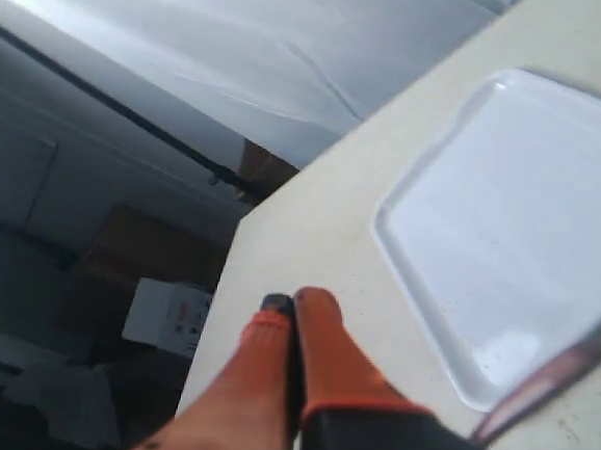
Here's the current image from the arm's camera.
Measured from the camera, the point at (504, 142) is 0.41 m away.
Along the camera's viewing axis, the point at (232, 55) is 0.83 m out.
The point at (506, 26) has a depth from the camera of 0.50 m.
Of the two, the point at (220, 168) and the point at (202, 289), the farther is the point at (202, 289).
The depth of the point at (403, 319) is 0.42 m.
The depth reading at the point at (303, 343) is 0.09 m.
